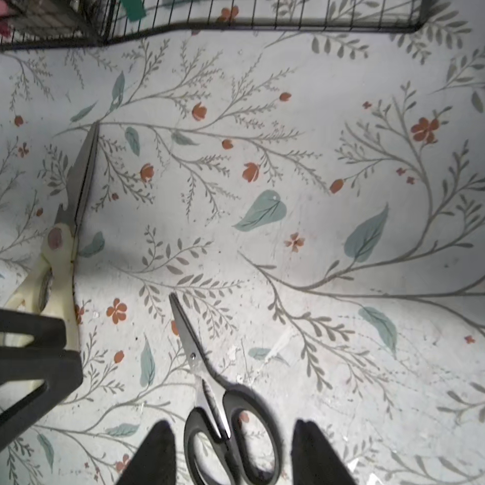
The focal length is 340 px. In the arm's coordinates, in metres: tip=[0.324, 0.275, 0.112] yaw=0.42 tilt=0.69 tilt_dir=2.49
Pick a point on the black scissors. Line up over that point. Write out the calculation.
Black scissors: pixel (227, 439)
Going straight down, the gripper lands at: (315, 369)
Gap right in the image ≈ -0.051 m
Gap up in the image ≈ -0.042 m
Image right, in the arm's axes = (cos(yaw), sin(yaw)) = (cos(0.42), sin(0.42)) = (0.913, 0.408)
Image up, in the arm's axes = (-sin(yaw), cos(yaw)) = (-0.408, 0.913)
Move = gap right × image right + gap up × image up = -0.051 × (0.913, 0.408) + (-0.042) × (-0.408, 0.913) = (-0.029, -0.059) m
Target = tip + move = (0.324, 0.275) + (-0.029, -0.059) = (0.295, 0.216) m
Distance to move = √((-0.029)² + (-0.059)²) = 0.066 m
Lined up to begin with (within 0.02 m)? 0.066 ≥ 0.02, so no
